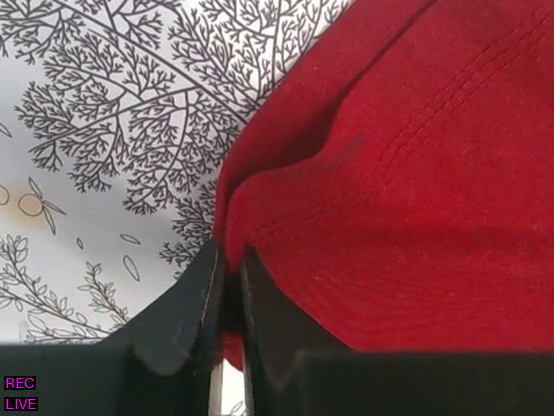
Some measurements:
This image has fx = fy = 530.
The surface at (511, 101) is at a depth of 13.5 cm.
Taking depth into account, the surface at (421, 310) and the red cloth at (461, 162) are 4.7 cm apart.
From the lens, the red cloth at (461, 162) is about 13.9 cm away.
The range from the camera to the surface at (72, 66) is 12.4 cm.
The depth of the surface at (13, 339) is 15.9 cm.
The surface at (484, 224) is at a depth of 14.7 cm.
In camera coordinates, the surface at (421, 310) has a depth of 16.0 cm.
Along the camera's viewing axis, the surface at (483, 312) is 16.3 cm out.
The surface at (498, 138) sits 13.8 cm from the camera.
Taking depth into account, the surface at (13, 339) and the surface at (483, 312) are 14.3 cm apart.
